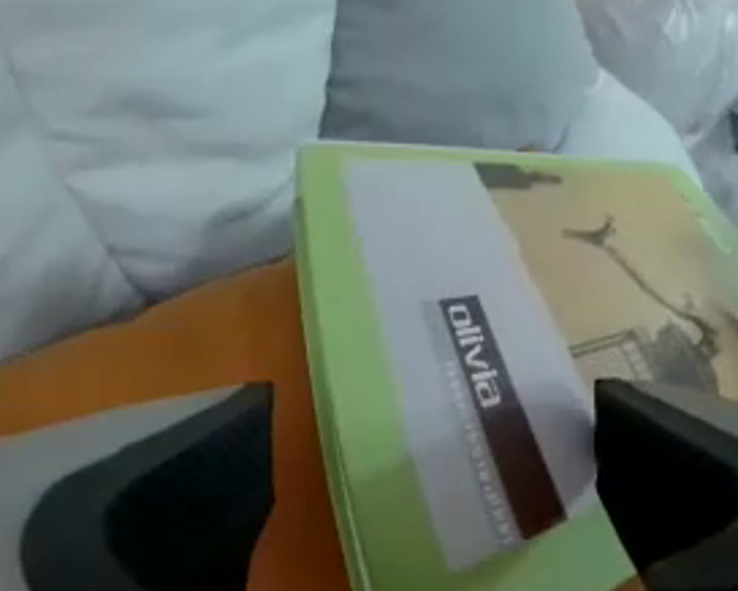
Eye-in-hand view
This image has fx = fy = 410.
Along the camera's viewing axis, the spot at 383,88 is 238 millimeters out.
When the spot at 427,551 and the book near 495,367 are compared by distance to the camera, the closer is the spot at 427,551.
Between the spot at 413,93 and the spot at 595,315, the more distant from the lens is the spot at 413,93.
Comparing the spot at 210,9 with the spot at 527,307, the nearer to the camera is the spot at 527,307.
